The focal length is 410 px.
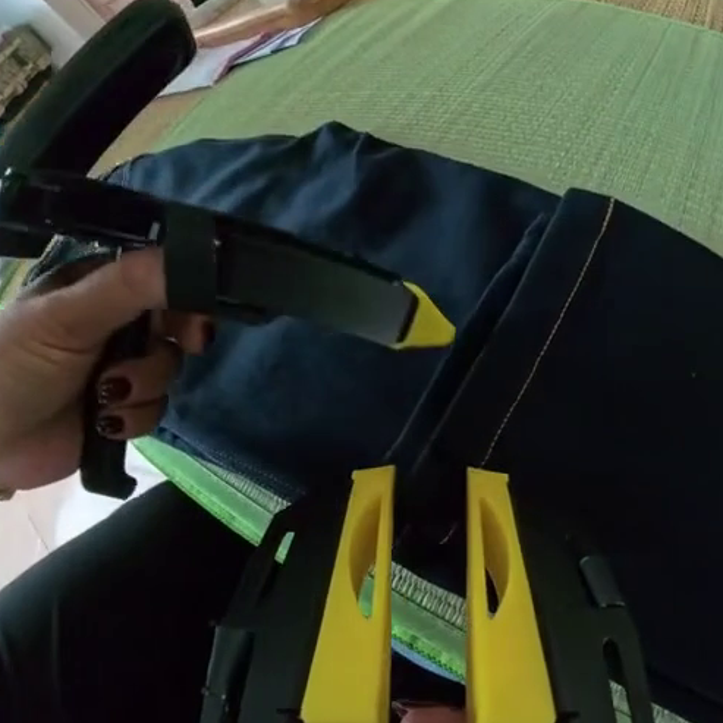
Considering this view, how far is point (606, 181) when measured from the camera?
0.402 m

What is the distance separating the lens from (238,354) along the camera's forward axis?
0.427 metres

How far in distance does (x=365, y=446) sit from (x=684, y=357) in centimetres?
27.5

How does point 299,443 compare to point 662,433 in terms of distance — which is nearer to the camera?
point 662,433

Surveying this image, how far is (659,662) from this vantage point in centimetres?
17.8

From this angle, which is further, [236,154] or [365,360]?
[236,154]

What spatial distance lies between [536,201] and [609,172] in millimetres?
119

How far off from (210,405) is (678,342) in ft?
1.404

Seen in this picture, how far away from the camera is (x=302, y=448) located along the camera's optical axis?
0.353 metres

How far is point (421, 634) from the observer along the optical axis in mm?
247

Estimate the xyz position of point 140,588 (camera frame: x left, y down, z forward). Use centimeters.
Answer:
(25.5, 22.5, 37.5)

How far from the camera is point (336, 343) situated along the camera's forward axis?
1.301ft

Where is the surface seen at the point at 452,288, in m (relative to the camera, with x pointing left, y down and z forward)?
(-0.082, -0.070, 0.384)

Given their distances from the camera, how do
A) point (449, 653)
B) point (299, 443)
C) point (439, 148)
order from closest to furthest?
1. point (449, 653)
2. point (299, 443)
3. point (439, 148)

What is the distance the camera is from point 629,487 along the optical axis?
245 mm

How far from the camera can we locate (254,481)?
0.345 m

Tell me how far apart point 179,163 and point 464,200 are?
0.510 meters

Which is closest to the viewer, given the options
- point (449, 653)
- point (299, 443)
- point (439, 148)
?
point (449, 653)

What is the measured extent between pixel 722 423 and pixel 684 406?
3.5 cm

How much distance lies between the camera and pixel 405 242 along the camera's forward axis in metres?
0.434

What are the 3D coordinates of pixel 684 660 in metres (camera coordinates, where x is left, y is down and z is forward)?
(-0.221, 0.192, 0.170)

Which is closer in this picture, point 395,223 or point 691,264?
point 691,264

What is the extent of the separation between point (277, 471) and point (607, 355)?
29.1 cm
